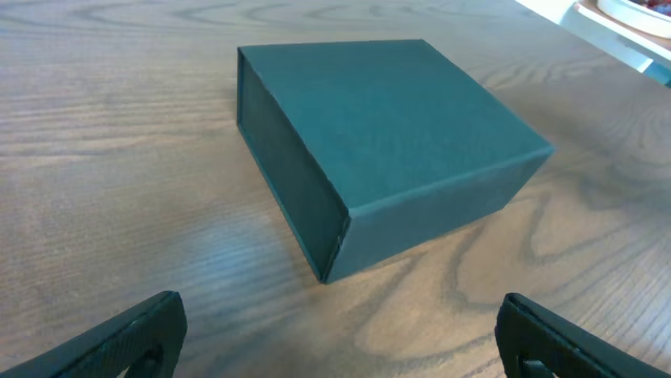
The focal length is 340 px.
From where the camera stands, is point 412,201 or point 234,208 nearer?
point 412,201

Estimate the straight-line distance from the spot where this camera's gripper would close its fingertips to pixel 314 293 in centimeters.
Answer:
14.5

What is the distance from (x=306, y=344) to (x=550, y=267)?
0.23 metres

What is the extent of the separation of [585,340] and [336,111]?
0.647 feet

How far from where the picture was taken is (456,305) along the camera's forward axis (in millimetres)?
255

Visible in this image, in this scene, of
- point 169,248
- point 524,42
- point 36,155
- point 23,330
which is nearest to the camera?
point 23,330

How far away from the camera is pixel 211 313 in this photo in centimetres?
21.1

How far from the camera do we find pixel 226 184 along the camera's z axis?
28.0cm

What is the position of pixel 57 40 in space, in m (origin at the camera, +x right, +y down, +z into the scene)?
(-0.299, -0.159, 0.359)

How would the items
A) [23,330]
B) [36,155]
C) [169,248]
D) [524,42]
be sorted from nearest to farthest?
[23,330] < [169,248] < [36,155] < [524,42]

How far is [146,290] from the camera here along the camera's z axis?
0.21 m

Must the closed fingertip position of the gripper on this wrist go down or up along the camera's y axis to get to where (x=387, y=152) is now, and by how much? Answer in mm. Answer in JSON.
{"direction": "up", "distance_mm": 58}

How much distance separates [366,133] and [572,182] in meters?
0.31

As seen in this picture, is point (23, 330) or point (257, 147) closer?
point (23, 330)

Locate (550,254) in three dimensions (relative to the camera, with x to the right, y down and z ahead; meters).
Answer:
(0.196, 0.059, 0.311)

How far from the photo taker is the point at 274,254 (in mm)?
248

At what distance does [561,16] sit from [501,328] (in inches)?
55.00

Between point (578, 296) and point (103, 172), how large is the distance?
1.313 feet

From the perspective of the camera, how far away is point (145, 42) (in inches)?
15.43

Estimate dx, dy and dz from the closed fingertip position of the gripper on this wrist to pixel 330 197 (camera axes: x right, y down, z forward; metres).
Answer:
(-0.003, -0.029, 0.102)

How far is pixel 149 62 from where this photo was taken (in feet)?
1.21

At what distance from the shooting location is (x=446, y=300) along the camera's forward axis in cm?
25.4

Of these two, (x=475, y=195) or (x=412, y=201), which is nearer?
(x=412, y=201)

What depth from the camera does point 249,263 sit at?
0.24 metres

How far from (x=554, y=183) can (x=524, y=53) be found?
38.7 cm

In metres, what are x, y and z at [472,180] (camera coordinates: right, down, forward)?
(0.092, -0.007, 0.232)

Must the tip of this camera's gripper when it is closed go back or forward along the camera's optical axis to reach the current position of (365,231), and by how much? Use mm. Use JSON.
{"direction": "forward", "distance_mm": 110}
